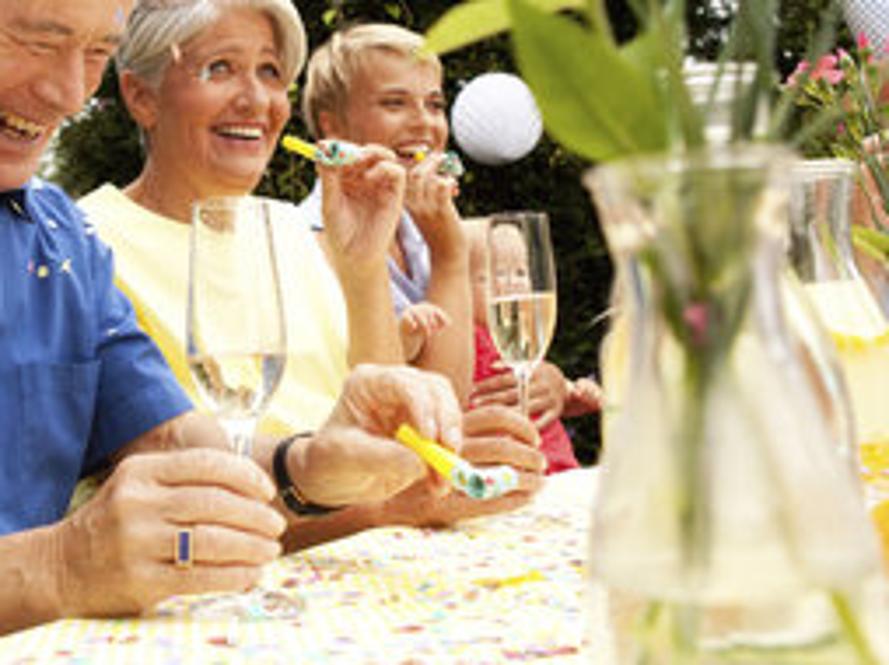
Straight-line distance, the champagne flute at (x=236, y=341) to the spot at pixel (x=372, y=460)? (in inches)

~7.5 in

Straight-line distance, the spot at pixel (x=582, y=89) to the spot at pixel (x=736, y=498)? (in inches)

~6.2 in

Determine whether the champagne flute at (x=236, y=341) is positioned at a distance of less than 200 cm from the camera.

Yes.

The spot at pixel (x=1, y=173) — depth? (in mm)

Its depth is about 1410 mm.

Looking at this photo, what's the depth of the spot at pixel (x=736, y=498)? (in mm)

The camera is 725 mm from the spot at pixel (x=736, y=498).

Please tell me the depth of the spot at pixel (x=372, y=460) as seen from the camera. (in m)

Close to 1.249 m.

